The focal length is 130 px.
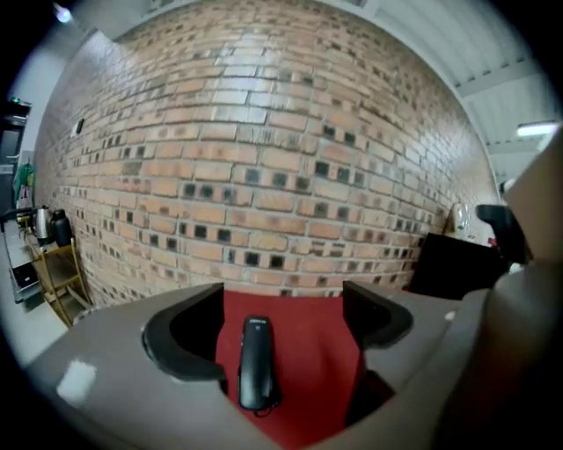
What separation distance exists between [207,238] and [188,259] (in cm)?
10.1

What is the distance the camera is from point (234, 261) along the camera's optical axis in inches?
15.77

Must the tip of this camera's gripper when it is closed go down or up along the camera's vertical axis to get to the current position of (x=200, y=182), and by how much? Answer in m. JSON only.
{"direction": "up", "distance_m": 0.169}

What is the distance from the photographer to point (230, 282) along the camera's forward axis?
40.4 cm

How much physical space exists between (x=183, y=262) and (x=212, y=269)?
0.101 m

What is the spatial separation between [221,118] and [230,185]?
0.219 m

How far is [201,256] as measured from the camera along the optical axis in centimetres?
37.4

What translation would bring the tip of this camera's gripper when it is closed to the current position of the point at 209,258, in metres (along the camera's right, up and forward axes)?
(-0.243, -0.065, 0.272)

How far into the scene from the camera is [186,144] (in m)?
0.313

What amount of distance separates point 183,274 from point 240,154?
17.04 inches

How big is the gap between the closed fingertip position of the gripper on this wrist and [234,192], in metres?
0.333

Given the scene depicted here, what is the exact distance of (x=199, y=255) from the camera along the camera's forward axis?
372mm

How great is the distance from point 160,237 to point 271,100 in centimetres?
57.3

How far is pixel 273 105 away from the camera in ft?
1.145

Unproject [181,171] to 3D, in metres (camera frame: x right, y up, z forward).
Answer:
(-0.303, 0.148, 0.324)

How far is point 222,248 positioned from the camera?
38.6 centimetres

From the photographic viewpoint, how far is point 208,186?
13.82 inches

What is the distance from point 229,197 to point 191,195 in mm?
116

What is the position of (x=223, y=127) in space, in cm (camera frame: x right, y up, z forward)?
(-18.0, 28.3, 33.1)

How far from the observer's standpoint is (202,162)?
335mm

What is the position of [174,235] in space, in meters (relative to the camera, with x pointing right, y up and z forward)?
(-0.341, -0.045, 0.346)
